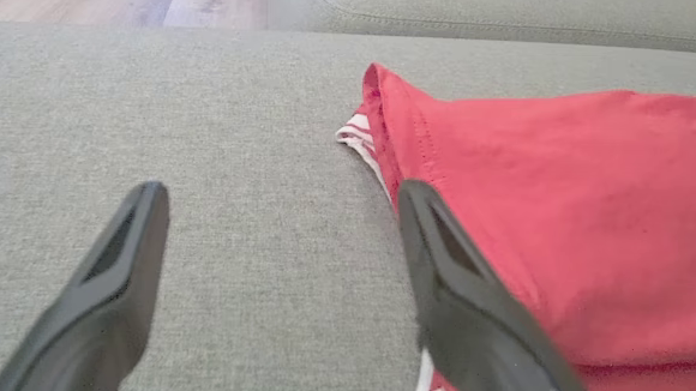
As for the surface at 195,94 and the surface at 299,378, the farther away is the surface at 195,94.
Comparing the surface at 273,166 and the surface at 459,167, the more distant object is the surface at 273,166.
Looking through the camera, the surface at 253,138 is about 292 millimetres away.
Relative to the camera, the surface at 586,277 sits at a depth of 192 millimetres.
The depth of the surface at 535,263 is 192 millimetres.
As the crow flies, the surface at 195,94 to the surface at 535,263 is 211 millimetres.
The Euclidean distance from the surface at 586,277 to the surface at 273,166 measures 142 millimetres.
